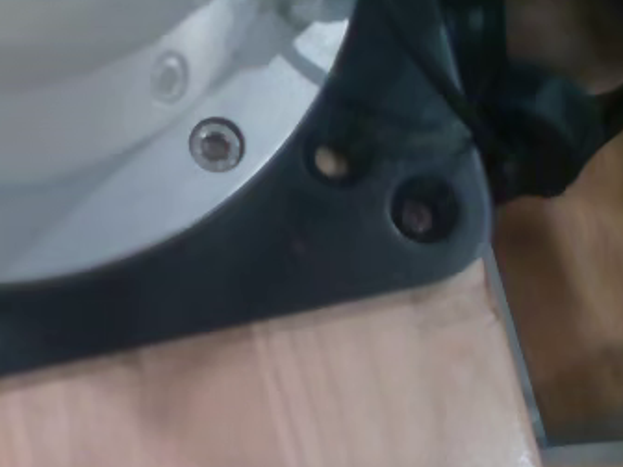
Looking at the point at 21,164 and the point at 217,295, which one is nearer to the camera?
the point at 21,164

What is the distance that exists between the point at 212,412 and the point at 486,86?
0.072 meters

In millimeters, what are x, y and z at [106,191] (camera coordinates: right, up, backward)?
(-26, 5, -141)

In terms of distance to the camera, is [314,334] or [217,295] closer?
[217,295]

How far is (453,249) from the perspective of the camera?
193 millimetres

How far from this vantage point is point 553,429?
0.862 metres

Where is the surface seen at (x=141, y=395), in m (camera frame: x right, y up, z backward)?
(-0.028, -0.026, -0.182)

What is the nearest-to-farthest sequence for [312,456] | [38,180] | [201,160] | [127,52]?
[127,52]
[38,180]
[201,160]
[312,456]

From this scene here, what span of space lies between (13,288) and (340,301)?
55mm

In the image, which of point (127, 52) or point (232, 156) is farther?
point (232, 156)

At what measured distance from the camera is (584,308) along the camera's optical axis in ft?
3.098

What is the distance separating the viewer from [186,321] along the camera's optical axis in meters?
0.167

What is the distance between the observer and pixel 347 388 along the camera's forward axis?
189 millimetres

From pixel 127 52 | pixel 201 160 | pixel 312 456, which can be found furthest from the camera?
pixel 312 456

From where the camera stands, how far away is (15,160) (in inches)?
4.70

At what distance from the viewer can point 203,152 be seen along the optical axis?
14.9 cm

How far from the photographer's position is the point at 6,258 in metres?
0.158

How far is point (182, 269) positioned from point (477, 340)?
57 millimetres

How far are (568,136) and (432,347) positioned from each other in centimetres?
4.1

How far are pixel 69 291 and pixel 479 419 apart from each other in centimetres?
7.4

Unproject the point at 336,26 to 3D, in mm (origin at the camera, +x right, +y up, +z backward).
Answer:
(3, 29, -163)

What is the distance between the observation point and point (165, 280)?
16.5 centimetres

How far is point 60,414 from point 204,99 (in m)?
0.070
